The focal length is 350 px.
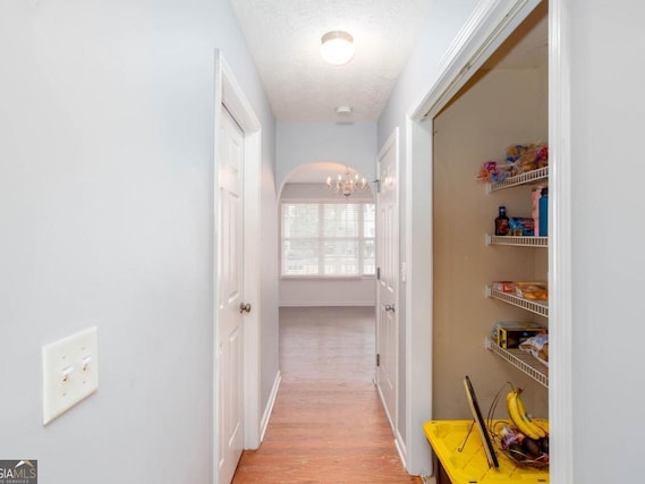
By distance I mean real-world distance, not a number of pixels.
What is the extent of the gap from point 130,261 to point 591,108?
3.35 ft

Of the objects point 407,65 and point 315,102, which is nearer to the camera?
point 407,65

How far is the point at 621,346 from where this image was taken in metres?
0.60

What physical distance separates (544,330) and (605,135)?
1.81m

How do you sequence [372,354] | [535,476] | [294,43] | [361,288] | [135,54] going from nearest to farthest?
[135,54]
[535,476]
[294,43]
[372,354]
[361,288]

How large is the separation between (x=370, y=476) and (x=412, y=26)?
252 centimetres

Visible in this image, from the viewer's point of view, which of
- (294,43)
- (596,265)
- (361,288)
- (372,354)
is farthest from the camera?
(361,288)

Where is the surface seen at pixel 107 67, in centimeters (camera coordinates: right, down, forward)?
(-44, -35, 72)

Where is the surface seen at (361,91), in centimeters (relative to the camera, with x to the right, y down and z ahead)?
(30, -116, 269)

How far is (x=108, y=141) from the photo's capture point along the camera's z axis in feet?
2.38

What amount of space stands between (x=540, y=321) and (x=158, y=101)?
245 centimetres

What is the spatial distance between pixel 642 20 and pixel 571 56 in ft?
0.51

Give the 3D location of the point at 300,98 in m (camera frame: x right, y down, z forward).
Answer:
(-0.17, -1.16, 2.82)

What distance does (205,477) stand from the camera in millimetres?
1399

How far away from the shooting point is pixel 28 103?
53cm

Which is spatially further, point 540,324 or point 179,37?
point 540,324

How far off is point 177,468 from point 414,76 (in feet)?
6.97

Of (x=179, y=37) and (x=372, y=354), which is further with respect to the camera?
(x=372, y=354)

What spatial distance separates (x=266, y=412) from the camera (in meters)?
2.68

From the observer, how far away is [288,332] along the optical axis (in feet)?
17.5

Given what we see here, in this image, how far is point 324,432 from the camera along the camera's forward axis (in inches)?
98.0

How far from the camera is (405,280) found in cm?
218

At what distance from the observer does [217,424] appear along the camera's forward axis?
1506 mm
